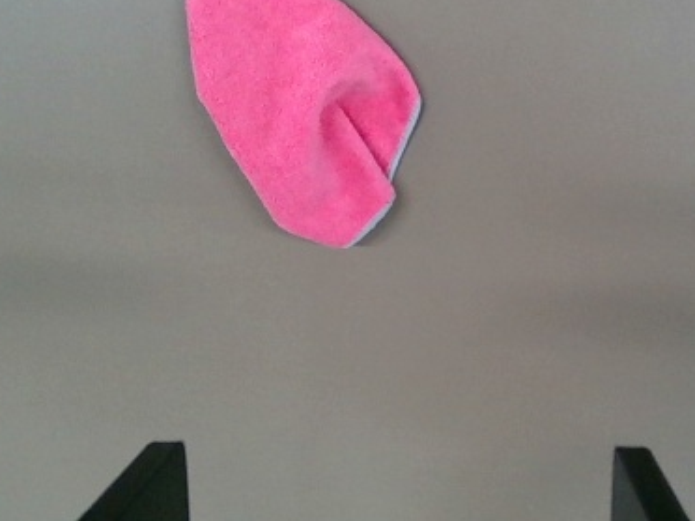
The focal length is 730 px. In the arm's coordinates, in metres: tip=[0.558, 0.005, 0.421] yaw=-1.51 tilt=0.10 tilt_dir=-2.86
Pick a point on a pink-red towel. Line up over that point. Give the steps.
Pink-red towel: at (311, 101)
Going straight down, the gripper lands at: (424, 163)
Offset right in the image ≈ -0.081 m
Offset up in the image ≈ 0.053 m
Image right, in the arm's axes = (cos(yaw), sin(yaw)) = (cos(-1.51), sin(-1.51)) = (0.061, -0.998)
Image up, in the arm's axes = (-sin(yaw), cos(yaw)) = (0.998, 0.061)
Move = offset right × image right + offset up × image up = -0.081 × (0.061, -0.998) + 0.053 × (0.998, 0.061) = (0.048, 0.084) m
Target = tip + move = (0.558, 0.005) + (0.048, 0.084) = (0.606, 0.089) m
Distance to move = √(0.048² + 0.084²) = 0.097 m
Lined up to begin with (within 0.02 m)? 0.097 ≥ 0.02, so no
